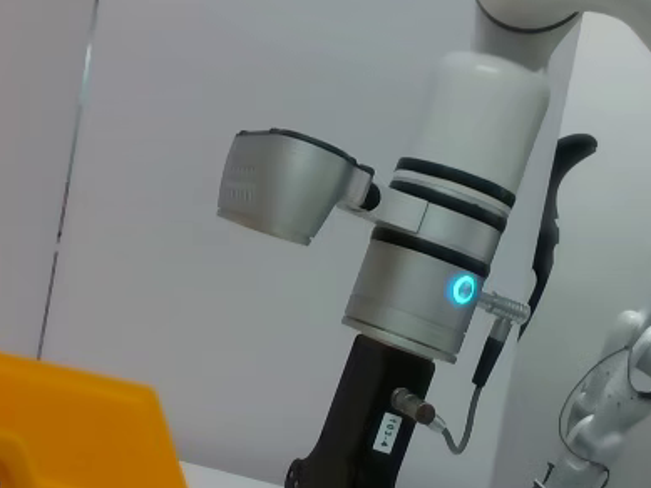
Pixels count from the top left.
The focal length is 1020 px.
camera range to point (208, 74) = 0.862 m
point (248, 430) compared to point (526, 432), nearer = point (248, 430)
point (156, 413) depth = 0.530 m
point (539, 161)/point (536, 356) farther from lens = point (536, 356)
point (208, 74) / point (156, 413) distance = 0.405 m
